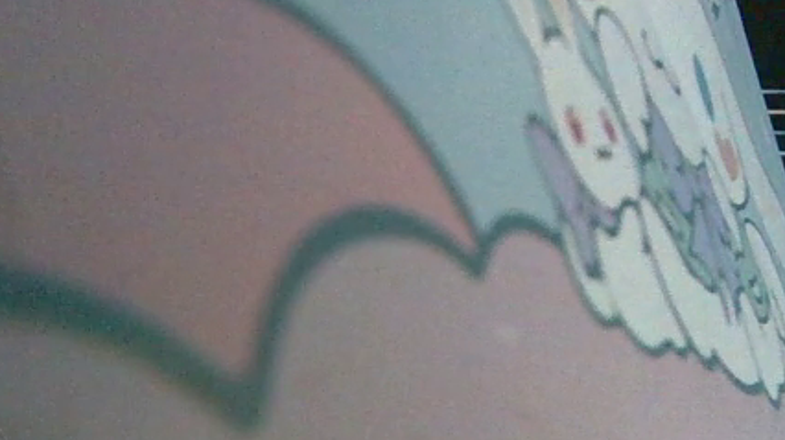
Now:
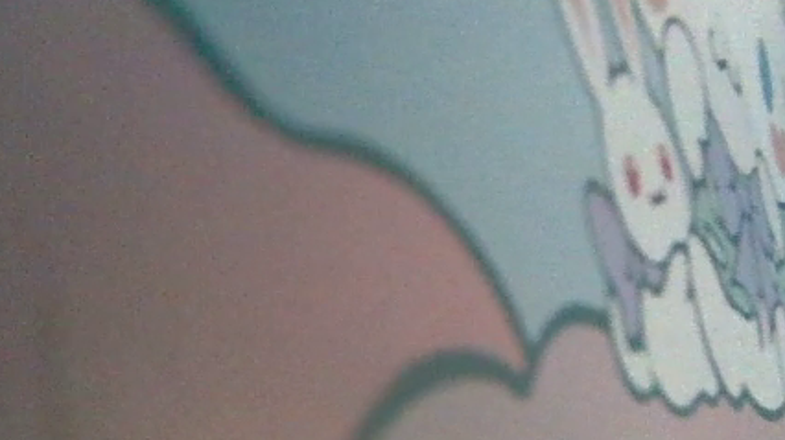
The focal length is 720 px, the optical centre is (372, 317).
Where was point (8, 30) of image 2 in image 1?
out of view
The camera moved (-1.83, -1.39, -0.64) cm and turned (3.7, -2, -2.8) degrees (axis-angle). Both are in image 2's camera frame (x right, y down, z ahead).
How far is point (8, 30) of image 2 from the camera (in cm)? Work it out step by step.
In image 1: out of view, so can't triangulate
Depth ≈ 3.6 cm
